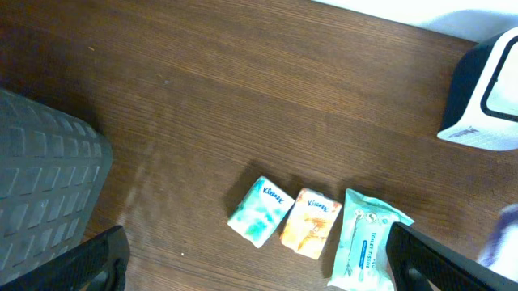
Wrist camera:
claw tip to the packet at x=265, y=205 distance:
236 millimetres.
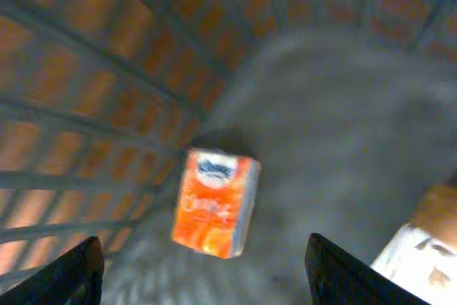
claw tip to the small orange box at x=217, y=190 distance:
110 millimetres.
